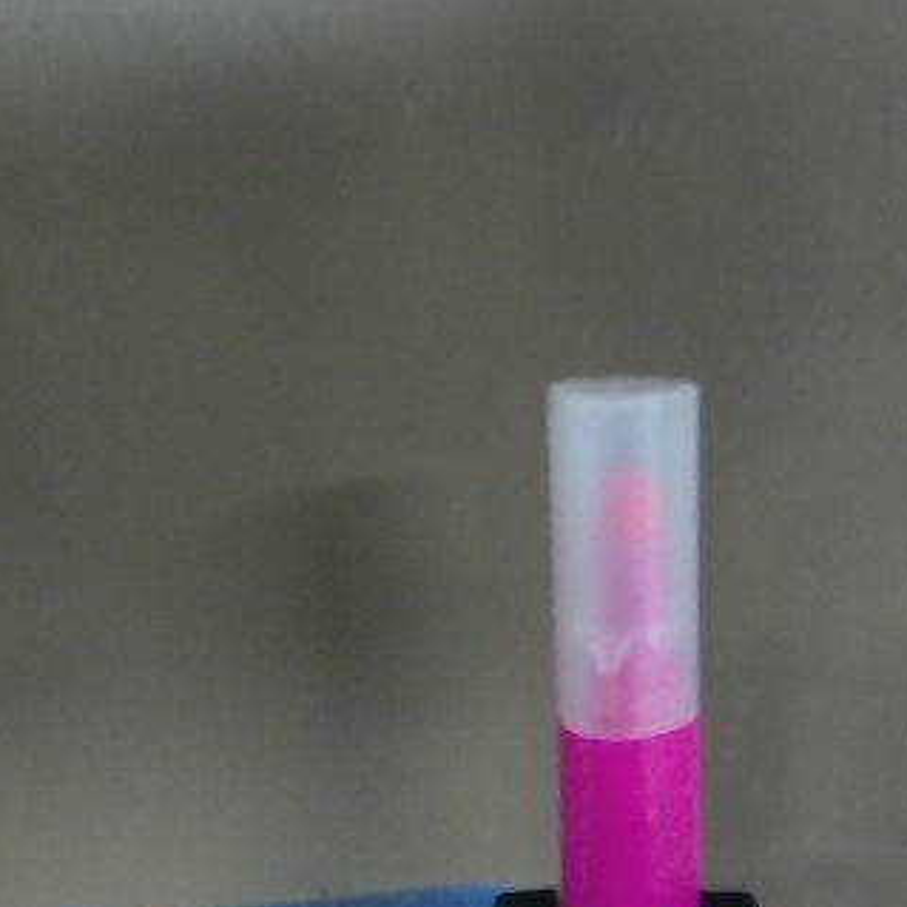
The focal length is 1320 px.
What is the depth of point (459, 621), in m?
0.18
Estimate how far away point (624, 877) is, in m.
0.14
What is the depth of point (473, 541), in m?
0.18
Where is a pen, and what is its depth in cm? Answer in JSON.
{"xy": [624, 430], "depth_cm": 13.9}
